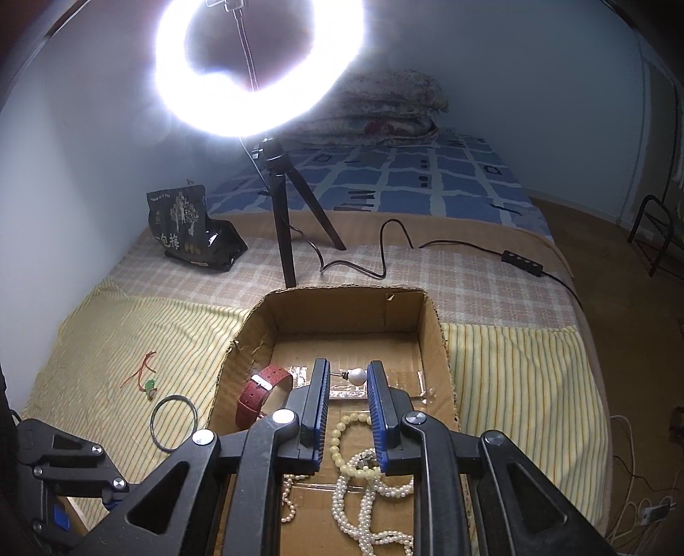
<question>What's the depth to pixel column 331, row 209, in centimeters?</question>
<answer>54.6 centimeters.</answer>
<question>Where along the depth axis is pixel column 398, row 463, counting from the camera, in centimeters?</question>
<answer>6.6 centimeters.</answer>
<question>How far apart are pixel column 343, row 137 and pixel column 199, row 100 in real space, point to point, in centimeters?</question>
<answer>82.2 centimeters.</answer>
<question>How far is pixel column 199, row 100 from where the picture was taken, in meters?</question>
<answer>0.221 meters.</answer>
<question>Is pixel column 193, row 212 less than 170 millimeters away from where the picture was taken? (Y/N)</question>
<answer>N.</answer>
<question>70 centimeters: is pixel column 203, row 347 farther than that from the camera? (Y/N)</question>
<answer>N.</answer>
